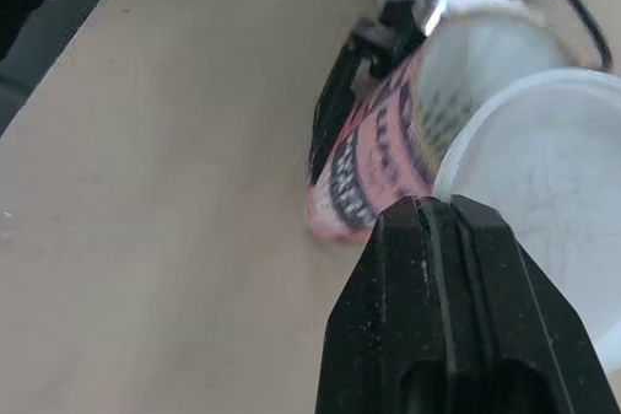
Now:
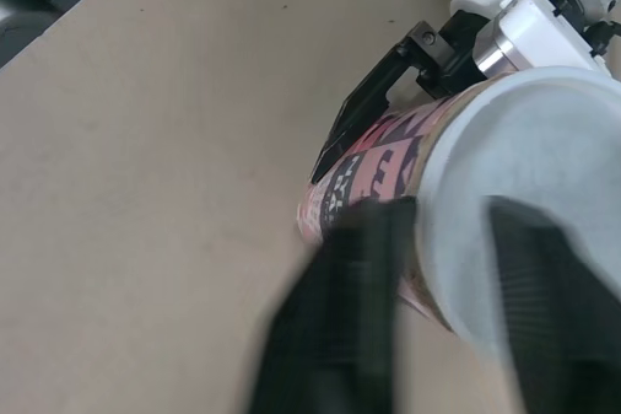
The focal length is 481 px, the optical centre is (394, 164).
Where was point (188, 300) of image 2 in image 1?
[217, 311]
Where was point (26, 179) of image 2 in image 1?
[43, 238]
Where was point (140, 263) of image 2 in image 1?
[166, 288]
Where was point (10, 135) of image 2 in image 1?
[18, 201]
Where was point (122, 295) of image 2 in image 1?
[156, 321]
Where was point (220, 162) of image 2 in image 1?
[216, 181]
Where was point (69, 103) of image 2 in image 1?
[65, 159]
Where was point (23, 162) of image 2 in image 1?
[36, 223]
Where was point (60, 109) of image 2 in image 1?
[59, 167]
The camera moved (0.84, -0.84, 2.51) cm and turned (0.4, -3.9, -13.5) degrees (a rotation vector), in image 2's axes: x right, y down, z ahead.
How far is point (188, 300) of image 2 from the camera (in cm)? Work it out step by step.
Match in image 1: (217, 311)
Lens distortion: small
Corrected for the turn = (217, 311) rotated by (-0.4, 3.9, 13.5) degrees = (224, 270)
Shift in x = 224 - 188 = 36 px
Pixels from centre = 224 - 394 = -170 px
Depth = (focal length · move right - pixels from centre · move ahead) / shift = (481 · 0.84 - (-170) · 2.51) / 36 = (404.04 - (-426.7)) / 36 = 830.74 / 36 = 23.1 cm
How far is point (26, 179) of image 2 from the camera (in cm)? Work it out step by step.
Match in image 1: (43, 238)
Lens distortion: small
Corrected for the turn = (43, 238) rotated by (-0.4, 3.9, 13.5) degrees = (83, 161)
Shift in x = 83 - 26 = 57 px
Pixels from centre = 83 - 394 = -311 px
Depth = (focal length · move right - pixels from centre · move ahead) / shift = (481 · 0.84 - (-311) · 2.51) / 57 = (404.04 - (-780.61)) / 57 = 1184.65 / 57 = 20.8 cm
